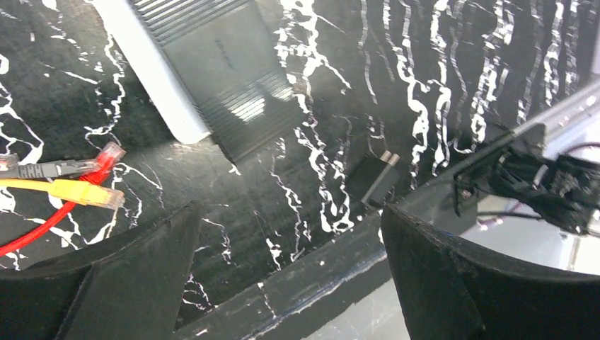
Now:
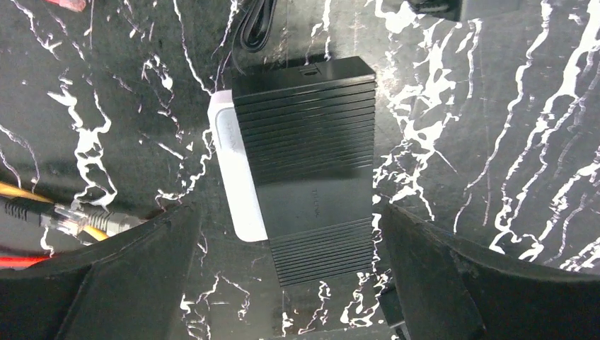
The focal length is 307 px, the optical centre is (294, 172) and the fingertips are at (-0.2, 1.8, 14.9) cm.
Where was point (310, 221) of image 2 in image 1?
[228, 77]
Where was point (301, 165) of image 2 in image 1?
[193, 15]
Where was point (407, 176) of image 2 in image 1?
[306, 47]
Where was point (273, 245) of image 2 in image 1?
[207, 114]
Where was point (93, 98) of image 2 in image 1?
out of view
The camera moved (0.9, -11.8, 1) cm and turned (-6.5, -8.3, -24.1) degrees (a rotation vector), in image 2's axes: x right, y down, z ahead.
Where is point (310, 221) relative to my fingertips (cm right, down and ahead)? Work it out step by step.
Match in image 1: (228, 77)
Lens distortion: small
Corrected for the turn = (228, 77) rotated by (6.5, 8.3, 24.1) degrees = (323, 29)
Disparity in y = 29 - 221 = -192 px
Pixels from centre = 29 - 172 = -143 px
Depth = (focal length · move down - pixels from centre · move ahead) / disparity = (307 · (-11.8) - (-143) · 1) / (-192) = (-3622.6 - (-143)) / (-192) = -3479.6 / (-192) = 18.1 cm
Right of the camera = (x - centre x) · depth / focal length = (310 - 294) · 18.1 / 307 = 0.9 cm
Down from the camera = (y - centre y) · depth / focal length = (221 - 172) · 18.1 / 307 = 2.9 cm
Offset = (right, down, depth) - fingertips = (0.9, 2.9, 18.1) - (-0.2, 1.8, 14.9) = (1.1, 1.1, 3.2) cm
Between the fingers? no
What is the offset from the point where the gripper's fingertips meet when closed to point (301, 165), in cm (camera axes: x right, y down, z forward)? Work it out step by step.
Match in image 1: (193, 15)
Lens distortion: small
Corrected for the turn = (193, 15) rotated by (6.5, 8.3, 24.1) degrees = (317, -48)
Disparity in y = -48 - 165 = -213 px
Pixels from centre = -48 - 172 = -220 px
Depth = (focal length · move down - pixels from centre · move ahead) / disparity = (307 · (-11.8) - (-220) · 1) / (-213) = (-3622.6 - (-220)) / (-213) = -3402.6 / (-213) = 16.0 cm
Right of the camera = (x - centre x) · depth / focal length = (301 - 294) · 16.0 / 307 = 0.4 cm
Down from the camera = (y - centre y) · depth / focal length = (165 - 172) · 16.0 / 307 = -0.4 cm
Offset = (right, down, depth) - fingertips = (0.4, -0.4, 16.0) - (-0.2, 1.8, 14.9) = (0.6, -2.2, 1.1) cm
Between the fingers? no
